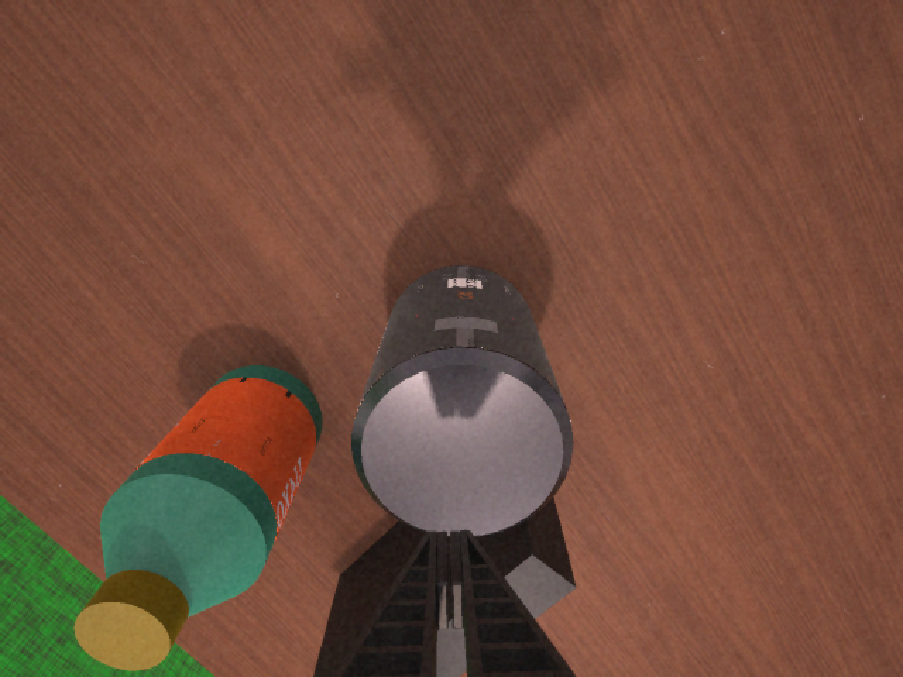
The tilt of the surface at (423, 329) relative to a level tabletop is 90°.
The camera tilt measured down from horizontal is 68°.
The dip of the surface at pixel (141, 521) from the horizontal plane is 55°.
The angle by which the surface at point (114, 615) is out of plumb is 90°.
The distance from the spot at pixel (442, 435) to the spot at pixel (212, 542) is 4in.
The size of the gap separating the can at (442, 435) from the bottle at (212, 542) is 2in.
